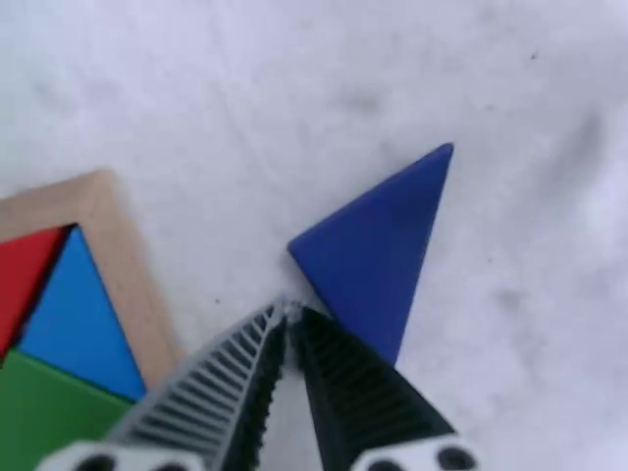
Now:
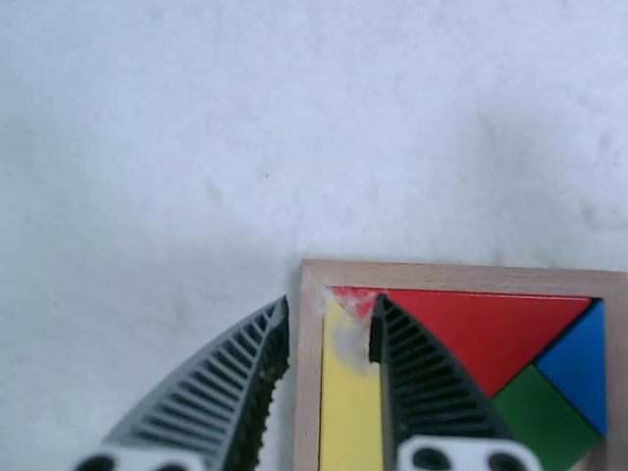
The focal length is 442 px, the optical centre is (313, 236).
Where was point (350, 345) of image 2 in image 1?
out of view
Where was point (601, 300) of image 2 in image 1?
[77, 226]
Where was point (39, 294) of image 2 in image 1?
out of view
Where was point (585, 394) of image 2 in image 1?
[100, 362]
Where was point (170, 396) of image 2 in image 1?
on the gripper
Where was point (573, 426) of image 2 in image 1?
[100, 407]
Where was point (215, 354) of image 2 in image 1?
on the gripper
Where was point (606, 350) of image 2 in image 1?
[111, 292]
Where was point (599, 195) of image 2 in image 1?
[46, 53]
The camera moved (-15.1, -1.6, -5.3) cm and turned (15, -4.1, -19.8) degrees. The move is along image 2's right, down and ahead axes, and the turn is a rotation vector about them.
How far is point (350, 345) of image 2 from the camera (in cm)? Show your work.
Same point in image 1: out of view, so can't triangulate
Depth by eye ≈ 16.1 cm
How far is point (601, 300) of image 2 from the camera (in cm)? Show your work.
Same point in image 1: (77, 226)
Lens distortion: small
Without the rotation = (77, 226) rotated by (-15, 4.1, 19.8) degrees = (112, 267)
Parallax in x = 112 - 601 = -489 px
Pixels from centre = 112 - 313 = -201 px
Depth = (focal length × move right - pixels from centre × move ahead) / parallax = (442 × (-15.1) - (-201) × (-5.3)) / (-489) = (-6674.2 - 1065.3) / (-489) = -7739.5 / (-489) = 15.8 cm
